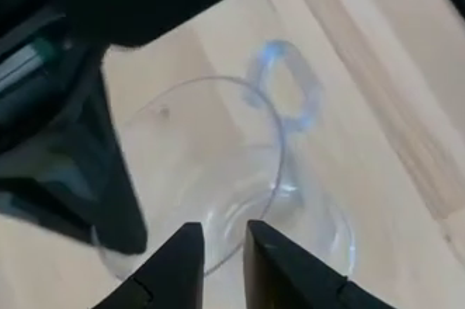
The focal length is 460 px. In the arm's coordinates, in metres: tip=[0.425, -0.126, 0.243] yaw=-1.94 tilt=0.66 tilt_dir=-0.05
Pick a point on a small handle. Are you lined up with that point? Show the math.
Small handle: pixel (284, 79)
Where the gripper would land, going straight down: (274, 273)
Offset right in the picture ≈ 0.016 m
Offset up in the picture ≈ 0.152 m
Picture right, in the arm's axes = (cos(yaw), sin(yaw)) = (cos(-1.94), sin(-1.94)) = (-0.361, -0.933)
Picture up, in the arm's axes = (-sin(yaw), cos(yaw)) = (0.933, -0.361)
Move = offset right × picture right + offset up × picture up = 0.016 × (-0.361, -0.933) + 0.152 × (0.933, -0.361) = (0.136, -0.070) m
New position = tip + move = (0.425, -0.126) + (0.136, -0.070) = (0.561, -0.196) m
Distance to move = √(0.136² + (-0.070)²) = 0.153 m
Lined up (within 0.02 m)? 0.153 ≥ 0.02, so no
